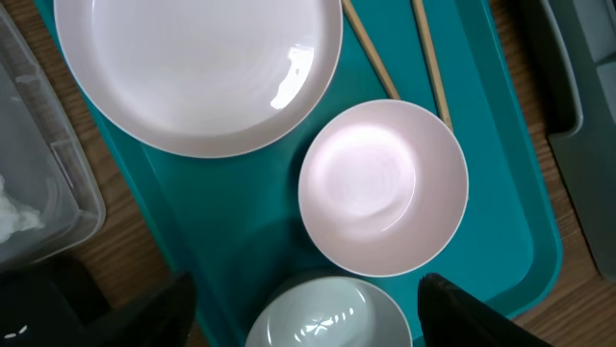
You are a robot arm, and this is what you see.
**Question:** How far forward until the jaws are level with the small white bowl at (383, 176)? Round it.
**Answer:** About 6 inches along the axis.

**Question:** In which lateral direction, left or right, does the small white bowl at (383, 176) sit relative to the gripper?
**Answer:** Should be right.

